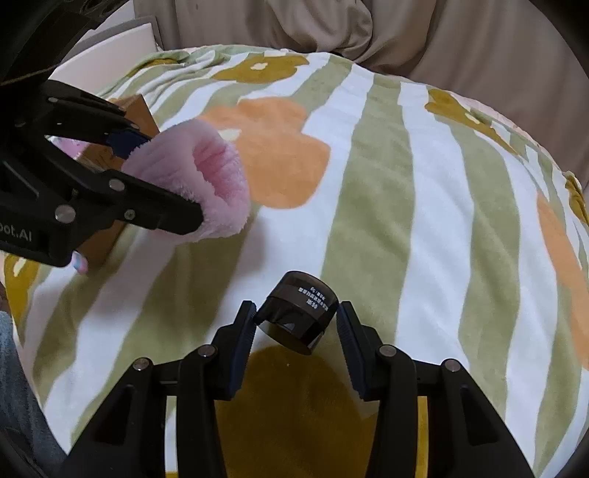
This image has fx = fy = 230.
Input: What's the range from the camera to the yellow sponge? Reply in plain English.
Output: I can't see the yellow sponge here.
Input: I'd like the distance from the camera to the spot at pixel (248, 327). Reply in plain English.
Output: That's 9.6 cm.
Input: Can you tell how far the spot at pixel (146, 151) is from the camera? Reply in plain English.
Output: Approximately 8.4 cm.
